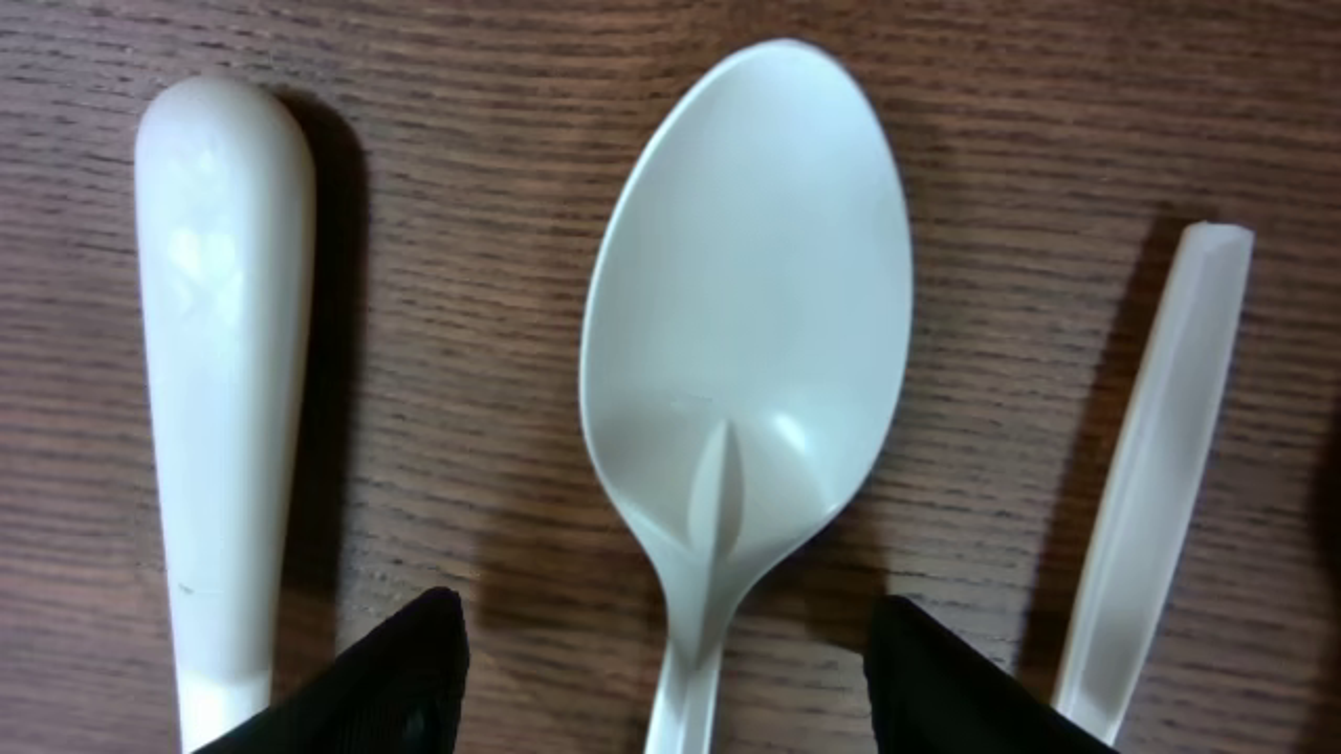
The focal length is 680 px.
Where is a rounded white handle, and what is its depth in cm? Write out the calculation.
Position in the image: (221, 378)
Edge pixels: (151, 415), (298, 415)
Size in the image = 298 - 151 = 147 px
True size ~ 1.8 cm
Distance = focal length * true size / size in the image = 680 * 1.8 / 147 = 8.3 cm
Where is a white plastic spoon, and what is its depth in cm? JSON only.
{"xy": [744, 315], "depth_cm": 8.3}
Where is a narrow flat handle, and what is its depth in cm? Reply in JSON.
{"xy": [1153, 503], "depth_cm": 8.7}
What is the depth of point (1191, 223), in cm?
8.3
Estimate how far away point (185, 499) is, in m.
0.09
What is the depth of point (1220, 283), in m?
0.08
